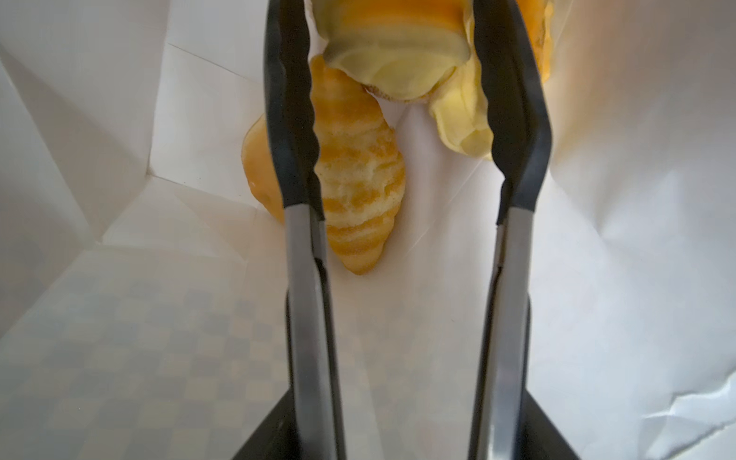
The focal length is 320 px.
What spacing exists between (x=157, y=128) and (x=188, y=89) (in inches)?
1.25

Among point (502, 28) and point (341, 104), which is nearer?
point (502, 28)

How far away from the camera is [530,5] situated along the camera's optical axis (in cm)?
11.4

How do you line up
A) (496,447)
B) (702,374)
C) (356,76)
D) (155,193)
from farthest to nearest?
1. (155,193)
2. (356,76)
3. (702,374)
4. (496,447)

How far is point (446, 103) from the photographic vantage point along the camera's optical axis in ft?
0.452

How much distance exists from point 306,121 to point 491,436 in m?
0.085

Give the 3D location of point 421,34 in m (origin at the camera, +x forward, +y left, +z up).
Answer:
(0.107, -0.019, 0.064)

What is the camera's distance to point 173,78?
0.679 ft

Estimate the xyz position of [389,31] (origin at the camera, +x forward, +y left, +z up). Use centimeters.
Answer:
(10.8, -0.8, 6.5)

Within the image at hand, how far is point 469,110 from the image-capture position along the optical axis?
0.438 feet

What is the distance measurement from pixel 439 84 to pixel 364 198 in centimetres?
7.8

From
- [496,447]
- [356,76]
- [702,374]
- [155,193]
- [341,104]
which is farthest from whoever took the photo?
[155,193]

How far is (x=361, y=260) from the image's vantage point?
224 millimetres

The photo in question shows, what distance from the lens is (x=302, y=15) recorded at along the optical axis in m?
0.099

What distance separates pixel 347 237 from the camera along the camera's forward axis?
20.6 cm

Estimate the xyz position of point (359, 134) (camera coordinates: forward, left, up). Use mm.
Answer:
(179, 4, 51)

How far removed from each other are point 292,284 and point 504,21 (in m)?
0.087

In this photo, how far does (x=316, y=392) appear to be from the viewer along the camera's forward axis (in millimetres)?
69

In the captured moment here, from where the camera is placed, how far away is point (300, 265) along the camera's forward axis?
3.00 inches

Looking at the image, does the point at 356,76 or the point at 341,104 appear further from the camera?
the point at 341,104

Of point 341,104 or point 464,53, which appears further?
point 341,104

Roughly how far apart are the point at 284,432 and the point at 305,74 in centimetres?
8.8

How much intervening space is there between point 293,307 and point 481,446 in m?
0.048
